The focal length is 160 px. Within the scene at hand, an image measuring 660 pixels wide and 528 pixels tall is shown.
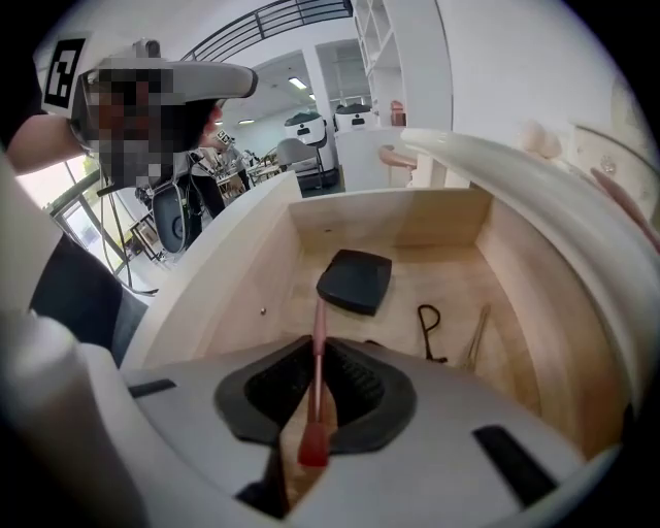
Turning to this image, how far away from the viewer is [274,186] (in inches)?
6.49

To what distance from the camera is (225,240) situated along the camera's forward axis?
94 mm

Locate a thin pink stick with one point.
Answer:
[316, 413]

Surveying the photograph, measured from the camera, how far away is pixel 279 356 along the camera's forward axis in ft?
0.252

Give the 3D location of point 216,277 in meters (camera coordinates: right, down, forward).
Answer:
(-0.064, 0.008, 0.084)

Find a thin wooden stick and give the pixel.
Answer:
[479,335]

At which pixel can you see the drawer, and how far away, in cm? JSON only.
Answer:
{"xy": [248, 279], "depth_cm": 11.0}

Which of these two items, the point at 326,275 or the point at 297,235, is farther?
the point at 297,235

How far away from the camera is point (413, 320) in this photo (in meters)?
0.129

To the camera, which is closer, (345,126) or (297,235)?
(297,235)

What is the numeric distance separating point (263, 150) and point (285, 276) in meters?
4.032

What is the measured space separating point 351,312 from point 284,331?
0.232 ft

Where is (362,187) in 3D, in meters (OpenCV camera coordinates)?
(0.227, -0.431, 0.793)

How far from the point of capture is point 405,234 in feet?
0.577

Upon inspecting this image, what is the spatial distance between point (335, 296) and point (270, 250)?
0.077m

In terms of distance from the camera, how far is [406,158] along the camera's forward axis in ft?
1.212

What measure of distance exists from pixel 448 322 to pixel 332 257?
0.152 m

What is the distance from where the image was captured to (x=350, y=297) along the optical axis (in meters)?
0.145

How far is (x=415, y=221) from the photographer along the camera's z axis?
163 mm

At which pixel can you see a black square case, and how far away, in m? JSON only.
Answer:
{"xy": [354, 279], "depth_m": 0.157}

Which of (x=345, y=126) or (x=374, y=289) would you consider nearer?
(x=374, y=289)
